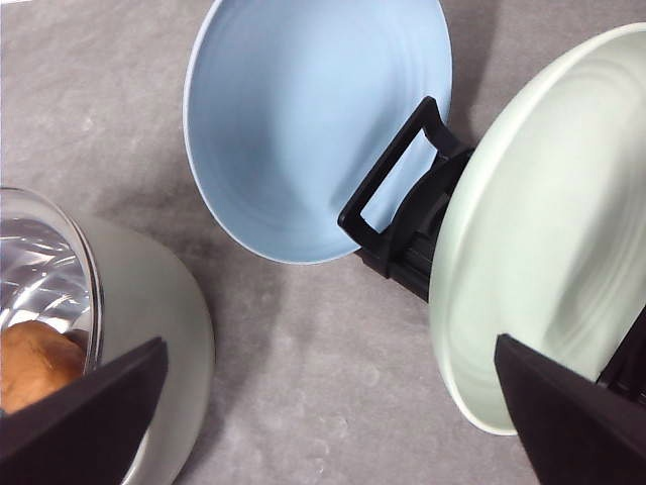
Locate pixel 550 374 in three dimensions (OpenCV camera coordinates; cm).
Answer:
(4.6, 2.8, 9.6)

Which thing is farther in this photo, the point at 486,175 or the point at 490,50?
the point at 490,50

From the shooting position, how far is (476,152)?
0.17 m

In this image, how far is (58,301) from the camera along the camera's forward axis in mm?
372

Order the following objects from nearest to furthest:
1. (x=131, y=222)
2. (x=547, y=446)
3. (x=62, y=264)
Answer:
(x=547, y=446), (x=62, y=264), (x=131, y=222)

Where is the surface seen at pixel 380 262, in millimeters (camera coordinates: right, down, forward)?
(36, 16, 338)

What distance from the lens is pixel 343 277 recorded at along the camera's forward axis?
0.37 meters

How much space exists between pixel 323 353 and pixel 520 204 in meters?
0.20

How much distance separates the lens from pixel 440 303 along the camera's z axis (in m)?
0.18

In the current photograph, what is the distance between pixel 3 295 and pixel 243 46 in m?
0.28

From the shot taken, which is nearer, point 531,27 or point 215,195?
point 215,195

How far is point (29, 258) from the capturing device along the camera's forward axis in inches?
13.60

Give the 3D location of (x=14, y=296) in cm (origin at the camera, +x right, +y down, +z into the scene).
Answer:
(-24.9, 4.4, 36.0)

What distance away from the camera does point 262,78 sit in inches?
10.59

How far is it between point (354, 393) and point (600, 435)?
27.1cm

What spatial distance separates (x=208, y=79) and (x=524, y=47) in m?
0.27

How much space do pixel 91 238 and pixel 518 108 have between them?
258 millimetres

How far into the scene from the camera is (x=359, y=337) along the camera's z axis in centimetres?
34.6

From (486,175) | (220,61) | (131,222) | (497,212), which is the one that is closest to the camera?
(486,175)

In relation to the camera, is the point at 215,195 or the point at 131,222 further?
the point at 131,222

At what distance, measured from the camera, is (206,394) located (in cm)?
34.0

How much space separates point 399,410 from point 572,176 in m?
0.19

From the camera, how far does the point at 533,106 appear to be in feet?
0.53
